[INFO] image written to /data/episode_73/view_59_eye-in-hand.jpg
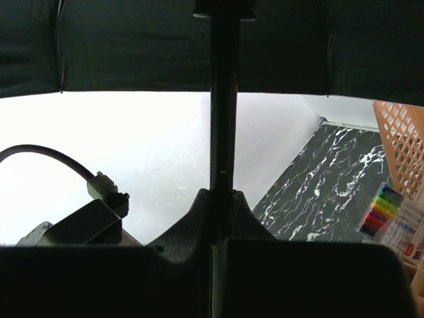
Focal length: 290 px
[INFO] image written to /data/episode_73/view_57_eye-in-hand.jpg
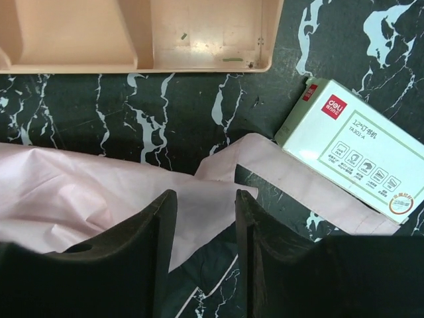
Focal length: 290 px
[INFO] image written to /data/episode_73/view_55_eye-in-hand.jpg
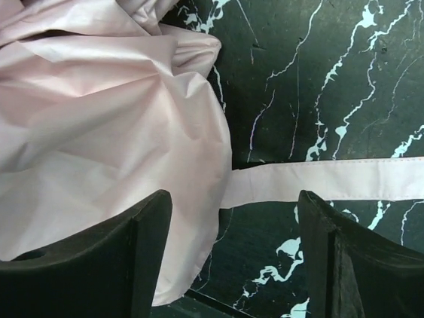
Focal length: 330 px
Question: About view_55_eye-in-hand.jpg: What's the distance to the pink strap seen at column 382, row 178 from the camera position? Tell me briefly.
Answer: The camera is 209 millimetres from the pink strap seen at column 382, row 178.

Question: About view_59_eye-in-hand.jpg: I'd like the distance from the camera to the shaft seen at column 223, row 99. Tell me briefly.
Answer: 107 millimetres, roughly.

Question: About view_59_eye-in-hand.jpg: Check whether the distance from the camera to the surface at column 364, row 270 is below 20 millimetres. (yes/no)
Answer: No.

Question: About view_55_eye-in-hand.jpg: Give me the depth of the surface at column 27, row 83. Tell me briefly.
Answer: It's 166 millimetres away.

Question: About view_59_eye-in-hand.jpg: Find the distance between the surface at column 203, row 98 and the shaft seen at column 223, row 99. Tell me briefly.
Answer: Approximately 750 millimetres.

